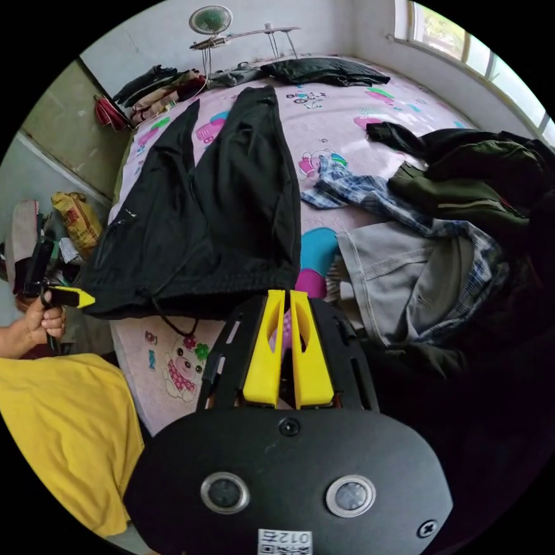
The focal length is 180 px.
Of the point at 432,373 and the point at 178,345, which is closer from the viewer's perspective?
the point at 432,373

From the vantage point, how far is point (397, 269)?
212 mm

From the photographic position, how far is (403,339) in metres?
0.18

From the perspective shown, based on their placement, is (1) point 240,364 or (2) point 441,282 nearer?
(1) point 240,364

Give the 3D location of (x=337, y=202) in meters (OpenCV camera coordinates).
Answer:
(0.117, -0.149, 0.321)

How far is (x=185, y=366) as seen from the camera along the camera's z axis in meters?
0.28

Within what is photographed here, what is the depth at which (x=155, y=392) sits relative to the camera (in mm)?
272

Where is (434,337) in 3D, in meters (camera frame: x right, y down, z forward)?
(0.195, 0.072, 0.157)

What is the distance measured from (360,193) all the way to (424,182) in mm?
133

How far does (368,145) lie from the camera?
37.1 cm

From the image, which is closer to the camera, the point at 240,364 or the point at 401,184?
the point at 240,364

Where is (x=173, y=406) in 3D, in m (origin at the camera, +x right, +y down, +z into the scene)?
(-0.214, 0.253, 0.262)

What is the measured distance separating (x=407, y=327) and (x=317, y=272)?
167 mm

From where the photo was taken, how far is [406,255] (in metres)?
0.21

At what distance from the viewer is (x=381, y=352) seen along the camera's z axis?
176mm

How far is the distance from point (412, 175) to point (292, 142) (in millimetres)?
319

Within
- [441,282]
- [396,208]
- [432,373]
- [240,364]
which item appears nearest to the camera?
[240,364]

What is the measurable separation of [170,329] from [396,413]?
388 mm

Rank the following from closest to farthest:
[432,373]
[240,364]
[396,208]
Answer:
[240,364] < [432,373] < [396,208]

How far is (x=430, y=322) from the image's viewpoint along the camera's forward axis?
174mm

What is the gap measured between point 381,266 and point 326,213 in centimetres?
15.8

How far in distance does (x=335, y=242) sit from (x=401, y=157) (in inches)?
14.39

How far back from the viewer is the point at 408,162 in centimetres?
33.6
